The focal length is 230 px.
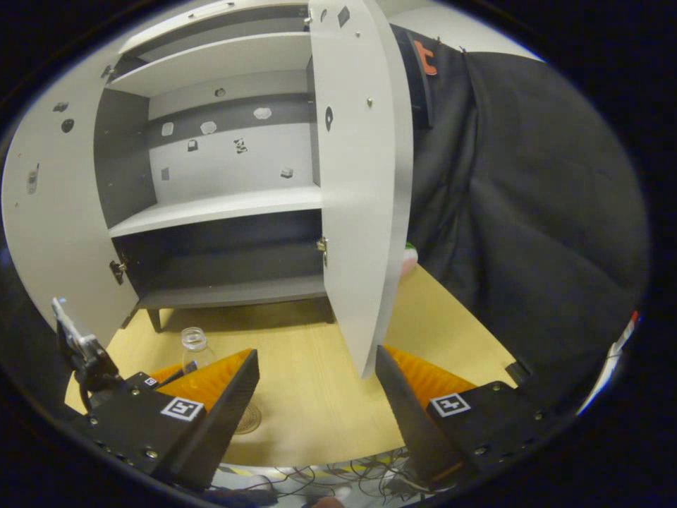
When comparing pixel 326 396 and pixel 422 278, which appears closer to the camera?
pixel 326 396

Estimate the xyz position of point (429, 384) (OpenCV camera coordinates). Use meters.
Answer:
(0.050, 0.075, 0.091)

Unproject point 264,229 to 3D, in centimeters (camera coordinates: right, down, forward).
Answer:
(-23.2, -8.9, 68.4)

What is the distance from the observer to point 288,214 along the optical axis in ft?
2.231

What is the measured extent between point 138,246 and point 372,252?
0.616 metres

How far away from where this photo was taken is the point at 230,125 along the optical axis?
1.622 feet

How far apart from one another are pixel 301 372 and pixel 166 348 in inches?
14.42

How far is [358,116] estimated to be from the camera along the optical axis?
172 mm

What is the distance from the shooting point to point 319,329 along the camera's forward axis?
51.3 centimetres

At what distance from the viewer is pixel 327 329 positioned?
20.33 inches

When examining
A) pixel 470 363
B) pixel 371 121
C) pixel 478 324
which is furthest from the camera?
pixel 478 324

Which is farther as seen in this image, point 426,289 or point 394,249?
point 426,289

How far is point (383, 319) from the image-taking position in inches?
7.93

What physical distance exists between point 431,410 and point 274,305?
56.9 centimetres

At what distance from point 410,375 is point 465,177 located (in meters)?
0.923

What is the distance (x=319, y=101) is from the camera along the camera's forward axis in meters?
0.291

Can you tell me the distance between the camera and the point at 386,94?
0.118 m
